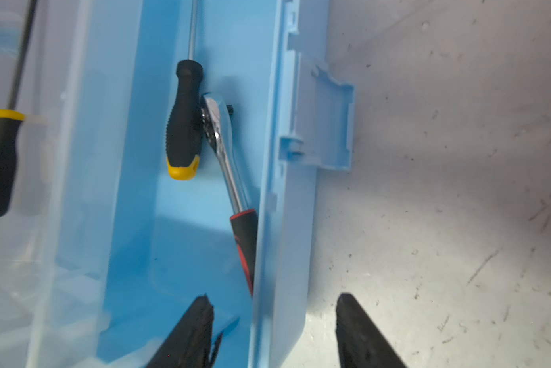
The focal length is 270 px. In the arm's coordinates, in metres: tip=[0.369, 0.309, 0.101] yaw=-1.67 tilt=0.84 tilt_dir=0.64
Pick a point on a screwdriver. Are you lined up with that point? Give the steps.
Screwdriver: at (184, 122)
Where the gripper would land if lowered straight down: (354, 262)
Offset right in the picture ≈ -0.094 m
Offset up in the picture ≈ 0.082 m
Picture right, in the arm's axes = (cos(yaw), sin(yaw)) = (cos(-1.67), sin(-1.67)) = (-0.099, -0.995)
Picture up, in the arm's axes = (-sin(yaw), cos(yaw)) = (0.995, -0.099)
Move = offset right × picture right + offset up × picture up = -0.094 × (-0.099, -0.995) + 0.082 × (0.995, -0.099) = (0.091, 0.085) m
Goal = tip + move = (0.369, 0.309) + (0.091, 0.085) = (0.460, 0.394) m
Length of the move = √(0.091² + 0.085²) = 0.125 m
Lined up (within 0.02 m)? 0.125 ≥ 0.02, so no
